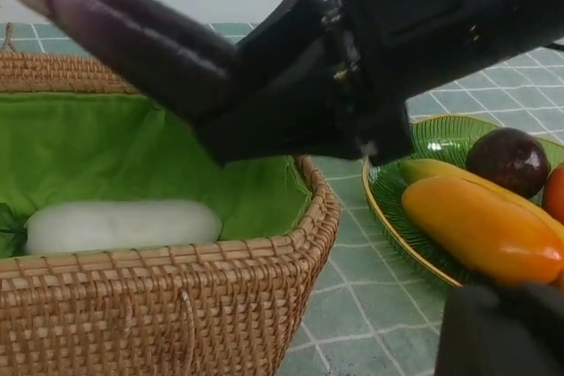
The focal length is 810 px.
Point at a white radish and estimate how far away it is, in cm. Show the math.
Position in the image: (77, 226)
Edge pixels: (26, 230), (217, 217)
Size in pixels = √((217 - 26)² + (230 - 217)²) = 191 px
Actual size ≈ 11.9 cm
Depth = focal length · actual size / size in pixels = 810 · 11.9 / 191 = 50.5 cm
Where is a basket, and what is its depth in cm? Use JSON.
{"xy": [37, 351], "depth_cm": 38.2}
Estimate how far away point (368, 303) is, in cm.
58.9
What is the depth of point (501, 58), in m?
0.342
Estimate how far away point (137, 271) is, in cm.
38.5
